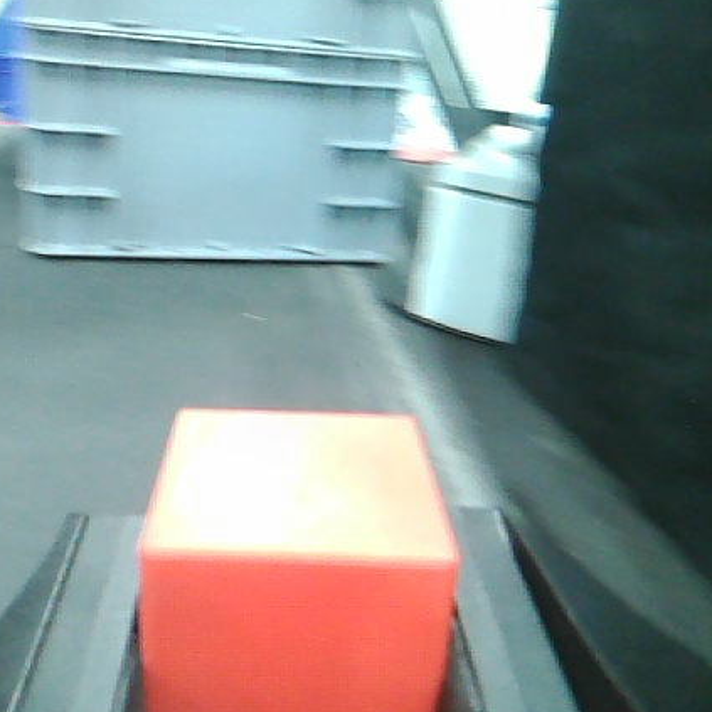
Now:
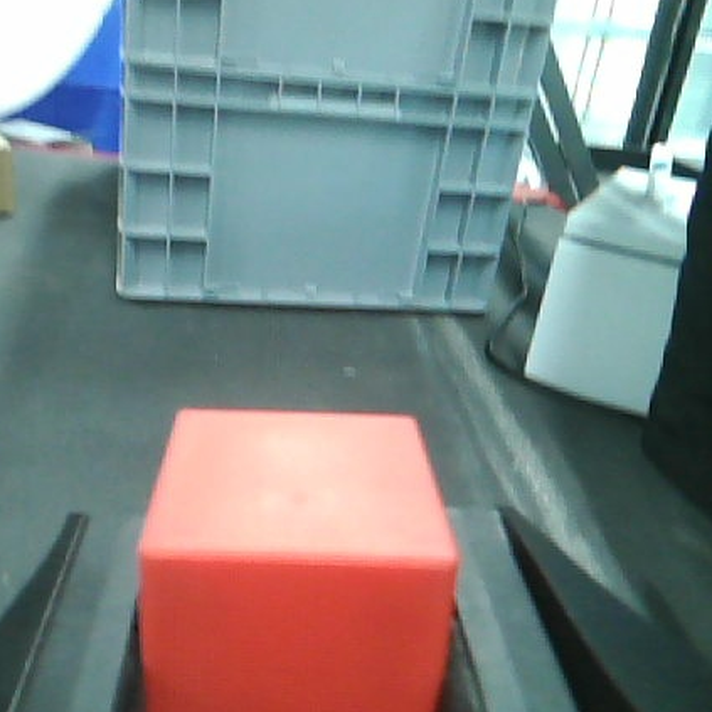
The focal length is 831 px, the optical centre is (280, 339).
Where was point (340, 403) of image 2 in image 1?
[245, 344]
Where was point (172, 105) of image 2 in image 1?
[74, 67]
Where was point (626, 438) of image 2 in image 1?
[498, 363]
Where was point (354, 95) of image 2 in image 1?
[245, 56]
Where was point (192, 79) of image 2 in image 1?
[92, 43]
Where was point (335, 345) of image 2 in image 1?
[241, 294]
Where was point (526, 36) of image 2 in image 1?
out of view
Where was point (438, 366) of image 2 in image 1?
[335, 309]
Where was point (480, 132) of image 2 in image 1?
[366, 90]
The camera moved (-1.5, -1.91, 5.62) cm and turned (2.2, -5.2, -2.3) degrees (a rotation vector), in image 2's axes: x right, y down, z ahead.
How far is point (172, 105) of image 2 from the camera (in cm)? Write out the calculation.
In image 1: (74, 67)
Lens distortion: small
With the camera's turn undone = (74, 67) rotated by (-2.2, 5.2, 2.3) degrees = (164, 100)
Shift in x = 164 - 172 = -8 px, too small to triangulate
Depth ≈ 75.7 cm
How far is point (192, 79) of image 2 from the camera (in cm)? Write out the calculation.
In image 1: (92, 43)
Lens distortion: small
With the camera's turn undone = (92, 43) rotated by (-2.2, 5.2, 2.3) degrees = (183, 77)
Shift in x = 183 - 192 = -9 px, too small to triangulate
Depth ≈ 75.1 cm
